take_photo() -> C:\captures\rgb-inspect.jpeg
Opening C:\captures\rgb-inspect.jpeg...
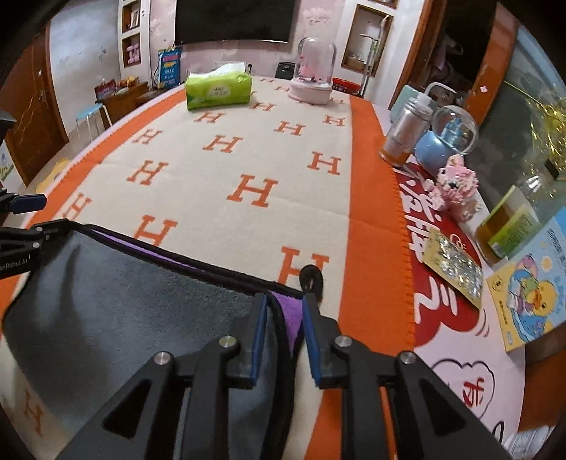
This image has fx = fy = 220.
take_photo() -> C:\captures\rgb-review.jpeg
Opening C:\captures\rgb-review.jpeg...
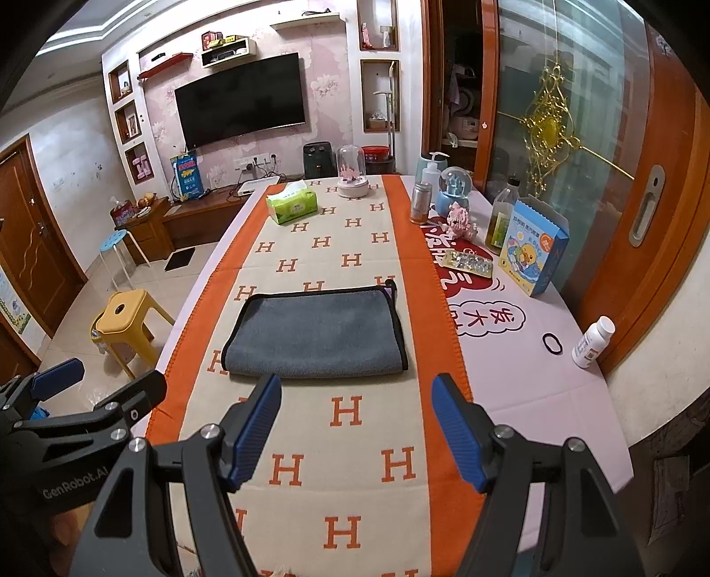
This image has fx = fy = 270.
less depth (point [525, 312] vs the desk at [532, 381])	The desk at [532, 381].
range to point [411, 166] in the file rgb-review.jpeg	77 inches.
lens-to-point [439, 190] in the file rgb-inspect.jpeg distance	11 inches.
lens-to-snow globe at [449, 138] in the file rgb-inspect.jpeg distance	11 inches.
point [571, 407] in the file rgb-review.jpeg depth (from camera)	13 inches.
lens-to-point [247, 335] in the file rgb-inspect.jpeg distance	3 inches.
